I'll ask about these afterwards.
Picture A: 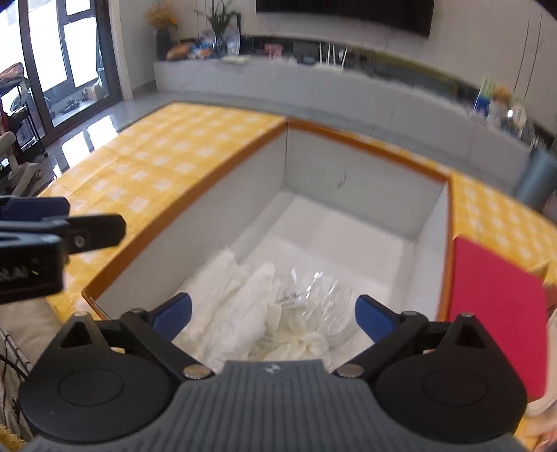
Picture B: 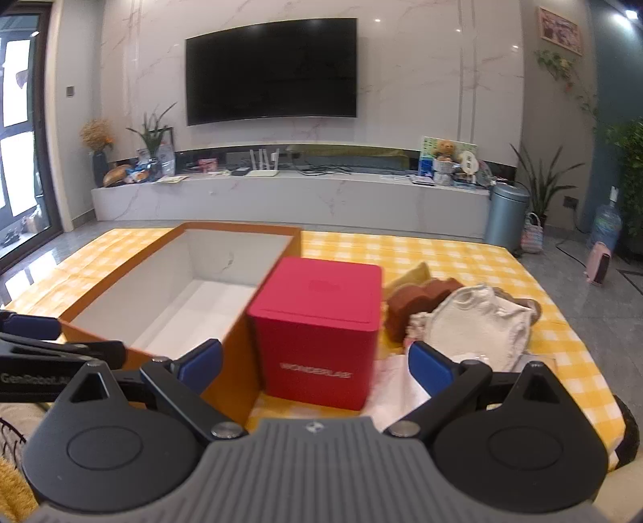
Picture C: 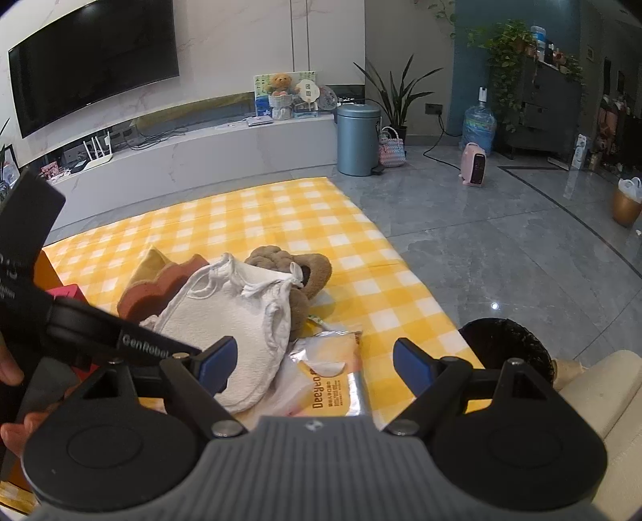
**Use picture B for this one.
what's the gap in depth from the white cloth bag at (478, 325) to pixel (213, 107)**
Approximately 133.6 cm.

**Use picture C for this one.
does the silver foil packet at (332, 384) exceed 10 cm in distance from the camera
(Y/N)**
Y

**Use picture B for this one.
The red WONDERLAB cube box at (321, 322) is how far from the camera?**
Around 23.9 cm.

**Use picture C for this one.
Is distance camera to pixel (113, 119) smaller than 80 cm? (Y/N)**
N

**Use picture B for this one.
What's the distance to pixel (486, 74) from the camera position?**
135.7 cm from the camera.

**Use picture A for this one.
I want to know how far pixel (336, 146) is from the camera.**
27.7 cm or so.

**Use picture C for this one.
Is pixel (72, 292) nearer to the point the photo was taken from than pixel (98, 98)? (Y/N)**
Y

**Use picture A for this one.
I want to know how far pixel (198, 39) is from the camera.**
Close to 165.6 cm.

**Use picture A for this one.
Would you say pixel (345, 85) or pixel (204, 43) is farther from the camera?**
I'd go with pixel (204, 43).

